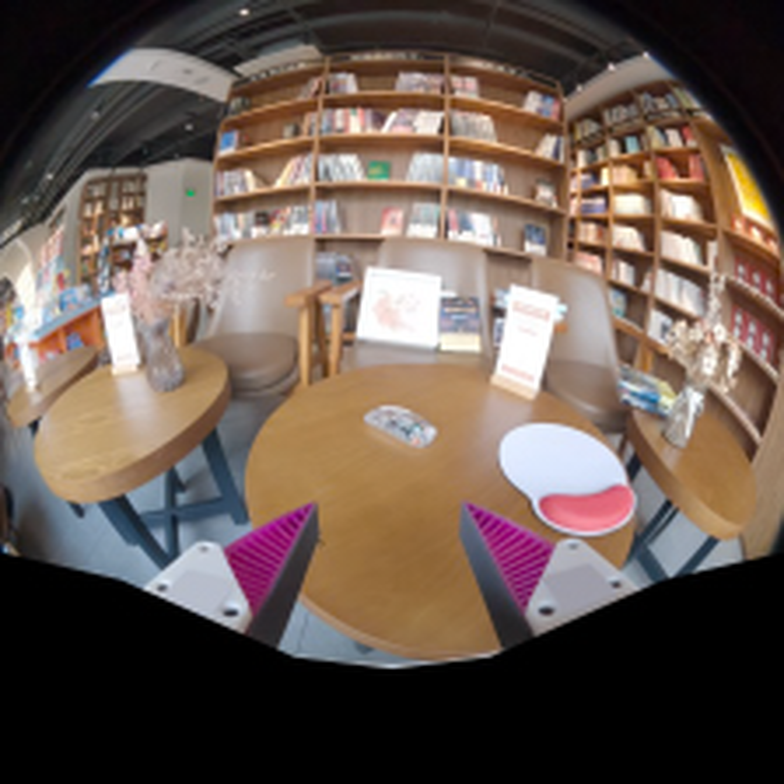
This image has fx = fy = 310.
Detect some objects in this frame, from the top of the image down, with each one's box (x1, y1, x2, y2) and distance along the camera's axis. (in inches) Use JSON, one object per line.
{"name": "green book", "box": [368, 161, 388, 178], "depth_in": 70.6}
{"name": "brown leather chair", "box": [196, 234, 329, 396], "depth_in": 47.7}
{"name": "brown leather chair", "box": [318, 238, 494, 374], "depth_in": 45.9}
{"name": "brown leather chair", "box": [532, 256, 626, 434], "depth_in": 42.6}
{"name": "white framed picture", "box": [357, 266, 441, 350], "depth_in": 45.1}
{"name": "white sign stand", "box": [490, 284, 556, 399], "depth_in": 23.9}
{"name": "dark book", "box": [438, 298, 483, 354], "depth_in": 44.0}
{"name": "glass vase", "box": [140, 318, 186, 392], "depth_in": 20.3}
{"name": "round wooden side table", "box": [245, 364, 606, 662], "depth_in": 10.9}
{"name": "white and red mouse pad", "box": [500, 424, 637, 536], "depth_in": 15.0}

